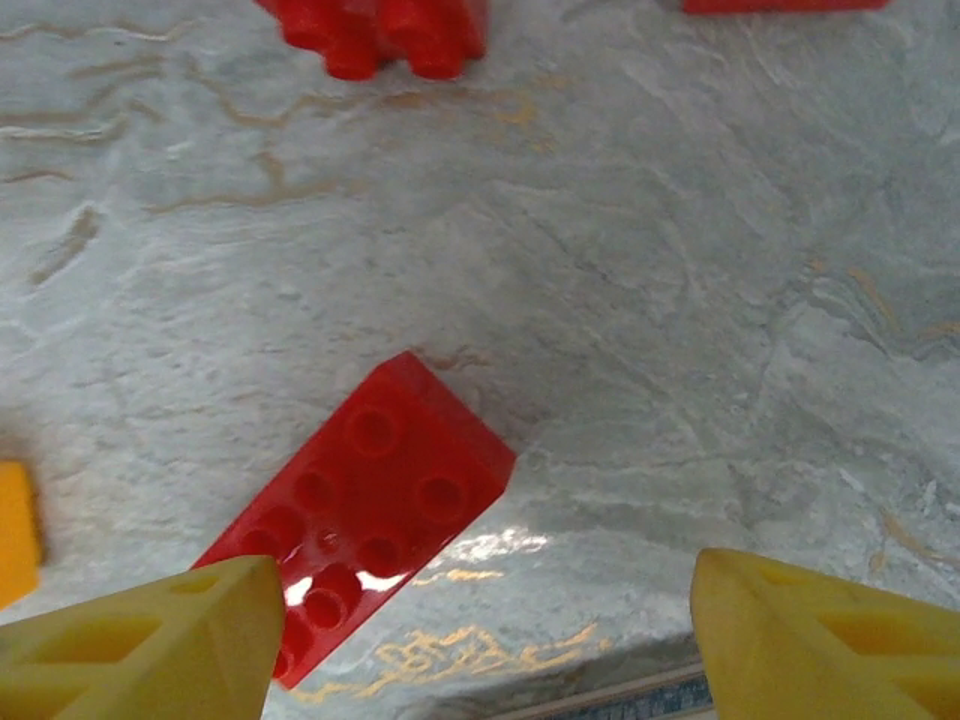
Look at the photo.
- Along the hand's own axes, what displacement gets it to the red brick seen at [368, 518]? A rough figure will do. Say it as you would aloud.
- Left by two centimetres; up by zero centimetres; forward by one centimetre
